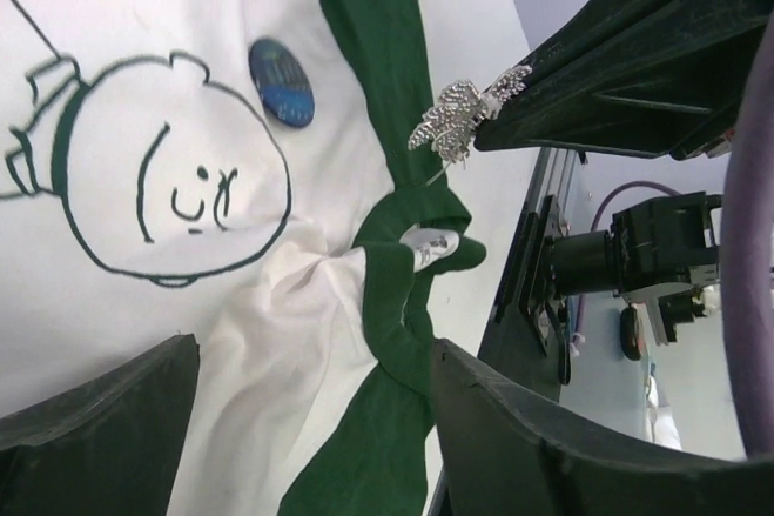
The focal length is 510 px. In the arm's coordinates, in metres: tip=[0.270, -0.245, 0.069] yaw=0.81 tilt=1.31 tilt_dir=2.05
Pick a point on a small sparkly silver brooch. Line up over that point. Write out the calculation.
Small sparkly silver brooch: pixel (465, 106)
Spot straight below the gripper: (195, 360)
Error right in the image ≈ 0.025 m
Error up in the image ≈ 0.076 m
Image right, in the arm's axes = (cos(yaw), sin(yaw)) = (cos(0.81), sin(0.81)) = (0.689, 0.724)
Image up, in the arm's axes = (-sin(yaw), cos(yaw)) = (-0.724, 0.689)
Move = error right × image right + error up × image up = 0.025 × (0.689, 0.724) + 0.076 × (-0.724, 0.689) = (-0.038, 0.070) m
Goal = tip + move = (0.270, -0.245) + (-0.038, 0.070) = (0.232, -0.175) m
Distance to move = √((-0.038)² + 0.070²) = 0.080 m
Lined up already (within 0.02 m)? 0.080 ≥ 0.02, so no
